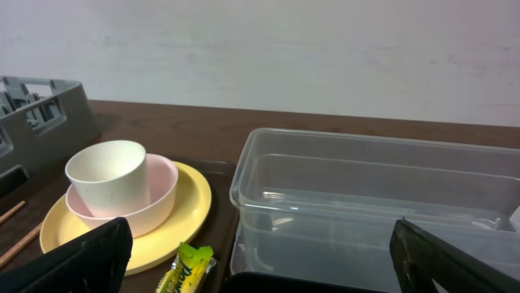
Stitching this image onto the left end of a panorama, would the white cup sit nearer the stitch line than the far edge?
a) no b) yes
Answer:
a
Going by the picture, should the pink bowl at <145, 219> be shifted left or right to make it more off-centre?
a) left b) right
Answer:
a
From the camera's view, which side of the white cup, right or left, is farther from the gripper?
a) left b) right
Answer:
a
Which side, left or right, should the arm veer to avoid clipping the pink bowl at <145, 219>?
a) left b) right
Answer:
b
